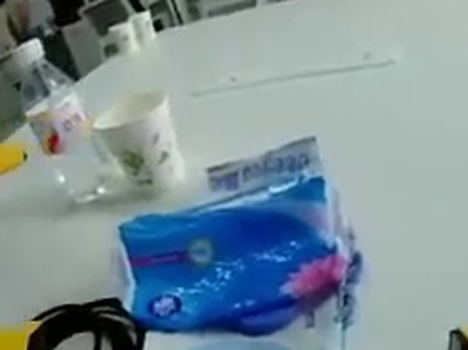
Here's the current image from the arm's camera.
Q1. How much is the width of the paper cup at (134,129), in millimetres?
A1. About 61 millimetres.

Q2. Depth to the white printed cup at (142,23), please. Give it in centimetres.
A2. It's roughly 109.7 centimetres from the lens.

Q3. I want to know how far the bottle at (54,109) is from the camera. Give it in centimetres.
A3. That's 35.7 centimetres.

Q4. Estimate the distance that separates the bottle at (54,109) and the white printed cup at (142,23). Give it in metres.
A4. approx 0.822 metres

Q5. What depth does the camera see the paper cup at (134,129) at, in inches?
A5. The paper cup at (134,129) sits about 13.3 inches away.

